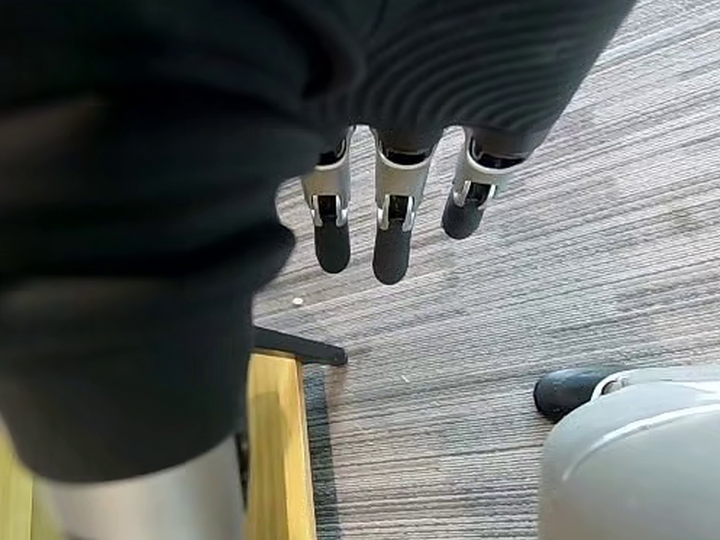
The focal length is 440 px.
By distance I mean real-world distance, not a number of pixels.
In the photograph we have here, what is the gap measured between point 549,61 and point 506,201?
21.55 inches

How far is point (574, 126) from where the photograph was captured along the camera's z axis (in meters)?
0.571

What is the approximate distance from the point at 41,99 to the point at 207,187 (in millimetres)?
15

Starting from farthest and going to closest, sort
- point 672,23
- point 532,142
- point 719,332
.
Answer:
point 672,23, point 719,332, point 532,142

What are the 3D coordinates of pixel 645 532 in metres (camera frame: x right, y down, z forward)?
(0.072, 0.067, 0.109)

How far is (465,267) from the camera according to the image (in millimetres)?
588

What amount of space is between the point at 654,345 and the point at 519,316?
0.468 ft

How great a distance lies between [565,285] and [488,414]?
183 mm

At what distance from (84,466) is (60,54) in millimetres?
44

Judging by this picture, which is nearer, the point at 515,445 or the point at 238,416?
the point at 238,416

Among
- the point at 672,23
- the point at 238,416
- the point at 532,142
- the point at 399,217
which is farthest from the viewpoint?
the point at 672,23

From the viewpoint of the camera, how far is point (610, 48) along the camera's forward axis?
22.63 inches

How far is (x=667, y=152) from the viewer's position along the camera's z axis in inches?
20.46

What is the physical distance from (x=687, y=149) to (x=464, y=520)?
19.94 inches

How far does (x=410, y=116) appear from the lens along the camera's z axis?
7.5cm

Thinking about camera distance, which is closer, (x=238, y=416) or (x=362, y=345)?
(x=238, y=416)

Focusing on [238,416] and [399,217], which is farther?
[399,217]

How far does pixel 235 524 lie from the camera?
0.207 ft

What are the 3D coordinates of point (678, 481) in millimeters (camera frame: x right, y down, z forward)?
(81, 54, 110)

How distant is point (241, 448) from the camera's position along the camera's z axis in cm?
6.4

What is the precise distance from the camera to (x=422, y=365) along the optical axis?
0.581 meters

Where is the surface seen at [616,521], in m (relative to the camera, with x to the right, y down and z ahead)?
(0.069, 0.068, 0.117)

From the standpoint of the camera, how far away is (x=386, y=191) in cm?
13.8
